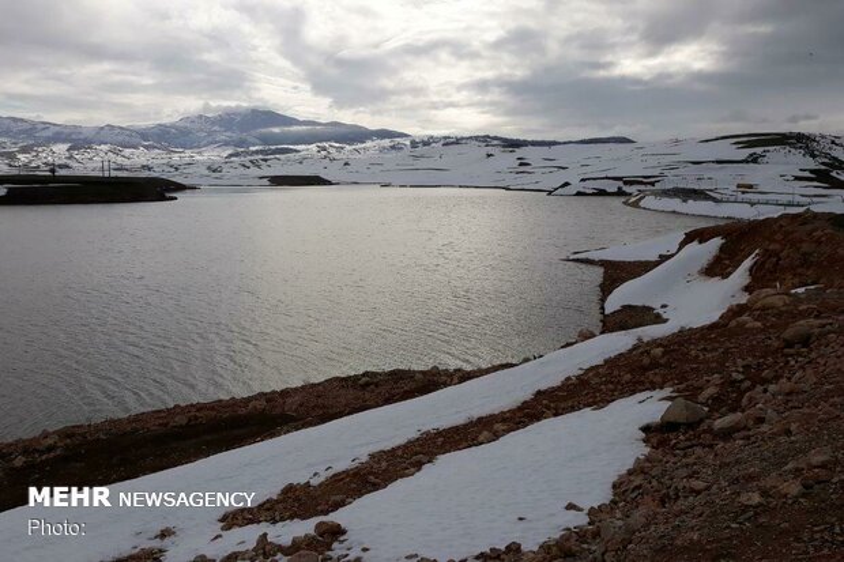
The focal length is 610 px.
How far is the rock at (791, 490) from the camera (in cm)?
743.2
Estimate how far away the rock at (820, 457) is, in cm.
783.6
